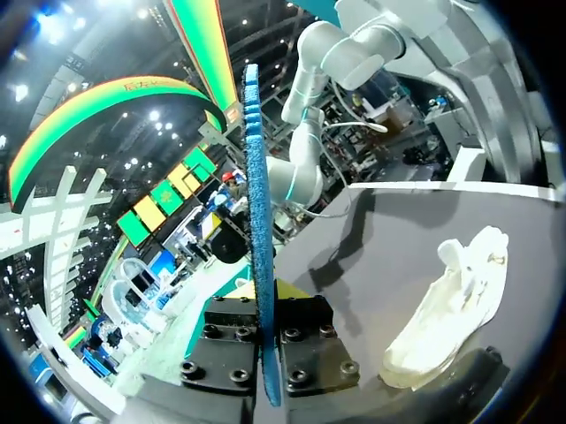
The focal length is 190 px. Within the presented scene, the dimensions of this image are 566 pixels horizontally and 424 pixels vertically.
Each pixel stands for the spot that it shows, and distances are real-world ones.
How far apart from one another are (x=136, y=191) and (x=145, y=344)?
214.37 inches

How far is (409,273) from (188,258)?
21.749 ft

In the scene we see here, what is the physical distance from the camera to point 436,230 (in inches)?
12.46

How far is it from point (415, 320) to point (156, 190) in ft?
24.55

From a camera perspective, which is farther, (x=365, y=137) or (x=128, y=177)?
(x=128, y=177)

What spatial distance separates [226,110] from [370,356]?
21.715 ft

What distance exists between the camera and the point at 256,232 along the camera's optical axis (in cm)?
6.8

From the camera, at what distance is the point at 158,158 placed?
210.73 inches

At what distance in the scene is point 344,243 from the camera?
60.9 centimetres

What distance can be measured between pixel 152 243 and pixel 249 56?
709.4 cm

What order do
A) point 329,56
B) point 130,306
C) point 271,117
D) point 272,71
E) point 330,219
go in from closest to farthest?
point 329,56
point 330,219
point 271,117
point 130,306
point 272,71

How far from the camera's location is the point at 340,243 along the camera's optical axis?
2.065 ft

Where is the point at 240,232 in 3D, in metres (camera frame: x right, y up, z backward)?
(-0.065, -0.037, -0.325)

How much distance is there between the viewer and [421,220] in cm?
38.3

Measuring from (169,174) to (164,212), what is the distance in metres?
1.43

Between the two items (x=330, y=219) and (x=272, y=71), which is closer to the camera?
(x=330, y=219)

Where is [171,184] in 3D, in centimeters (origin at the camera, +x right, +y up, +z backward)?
(-389.8, 100.9, -605.7)

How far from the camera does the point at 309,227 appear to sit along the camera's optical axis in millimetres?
990

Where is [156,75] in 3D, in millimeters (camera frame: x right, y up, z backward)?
(-2940, 3333, -2933)

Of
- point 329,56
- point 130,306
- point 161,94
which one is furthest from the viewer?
point 130,306

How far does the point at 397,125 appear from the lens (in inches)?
104.58

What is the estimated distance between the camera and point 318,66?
33.8 cm
